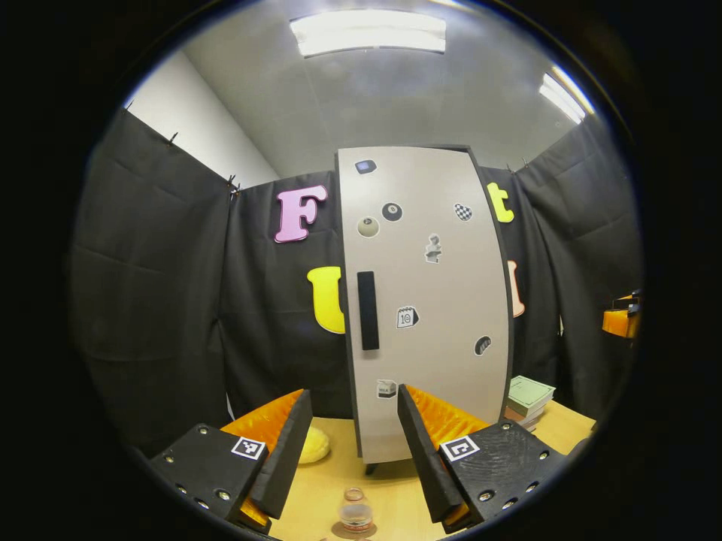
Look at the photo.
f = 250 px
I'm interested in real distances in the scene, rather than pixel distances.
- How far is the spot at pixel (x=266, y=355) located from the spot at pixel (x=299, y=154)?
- 3.13 m
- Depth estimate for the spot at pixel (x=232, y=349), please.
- 1.10 m
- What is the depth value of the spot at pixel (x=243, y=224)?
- 1.31 m
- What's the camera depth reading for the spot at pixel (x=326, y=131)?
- 2.56 m
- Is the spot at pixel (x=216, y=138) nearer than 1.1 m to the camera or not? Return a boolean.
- False
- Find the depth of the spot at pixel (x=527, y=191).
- 1.02 m
